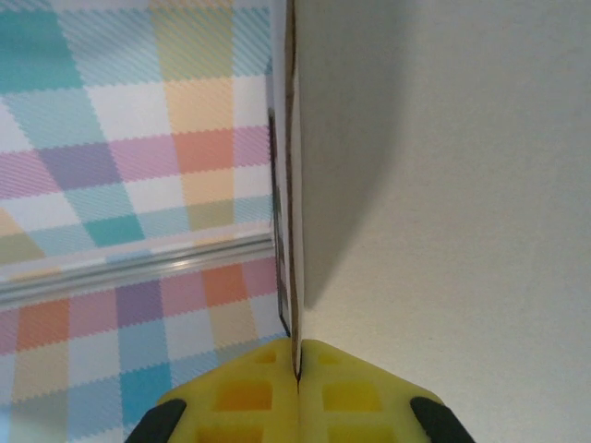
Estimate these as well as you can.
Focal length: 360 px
(1) 140 centimetres — is the surface at 60,396 closer than that to the camera?
(a) No
(b) Yes
Solution: b
(2) For the surface at 181,232 and the surface at 18,33, which is farther from the camera?
(a) the surface at 181,232
(b) the surface at 18,33
Solution: a
(3) the depth at the surface at 175,83?
(a) 45 centimetres
(b) 84 centimetres
(c) 288 centimetres
(d) 156 centimetres
Solution: a
(4) What depth would a depth sensor at the camera report for the surface at 58,411?
(a) 14 centimetres
(b) 6 centimetres
(c) 29 centimetres
(d) 62 centimetres
Solution: d
